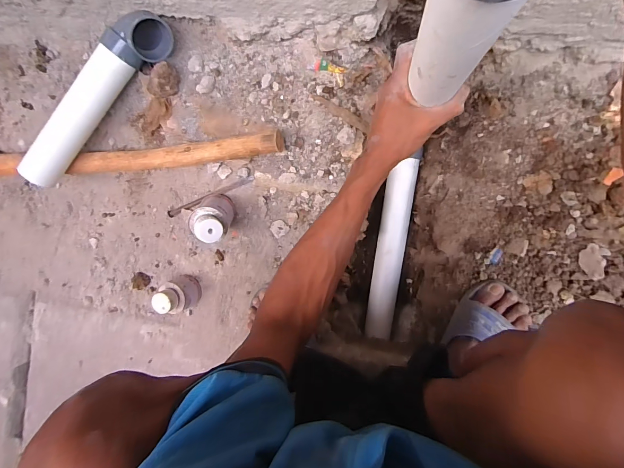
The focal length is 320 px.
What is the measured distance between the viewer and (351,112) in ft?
1.824

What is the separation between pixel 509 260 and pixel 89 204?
828 mm

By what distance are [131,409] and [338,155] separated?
46.9 cm

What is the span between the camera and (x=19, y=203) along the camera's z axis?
744 mm

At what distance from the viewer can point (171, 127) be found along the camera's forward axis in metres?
0.592

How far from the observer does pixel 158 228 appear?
670 millimetres

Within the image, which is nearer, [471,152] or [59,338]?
[471,152]

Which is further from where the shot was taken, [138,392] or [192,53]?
[192,53]

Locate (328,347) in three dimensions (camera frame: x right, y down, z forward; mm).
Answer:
(32, 219, 626)

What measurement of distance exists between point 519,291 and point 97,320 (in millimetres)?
849

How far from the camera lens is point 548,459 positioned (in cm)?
19.1

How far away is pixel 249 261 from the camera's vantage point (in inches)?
25.50

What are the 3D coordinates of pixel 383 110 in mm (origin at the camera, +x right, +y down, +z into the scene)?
(86, -150, 394)

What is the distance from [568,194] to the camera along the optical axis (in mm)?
511

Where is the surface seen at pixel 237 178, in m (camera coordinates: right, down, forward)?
(-0.137, -0.104, 0.603)

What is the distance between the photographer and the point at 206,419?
239mm

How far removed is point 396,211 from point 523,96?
285mm

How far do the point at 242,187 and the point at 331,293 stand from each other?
12.14 inches

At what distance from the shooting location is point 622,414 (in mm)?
163

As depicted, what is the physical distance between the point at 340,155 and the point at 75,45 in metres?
0.526

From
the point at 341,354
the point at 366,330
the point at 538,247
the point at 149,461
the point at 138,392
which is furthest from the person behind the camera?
the point at 366,330

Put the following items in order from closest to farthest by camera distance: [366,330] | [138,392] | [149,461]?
1. [149,461]
2. [138,392]
3. [366,330]

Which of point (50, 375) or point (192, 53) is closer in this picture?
point (192, 53)
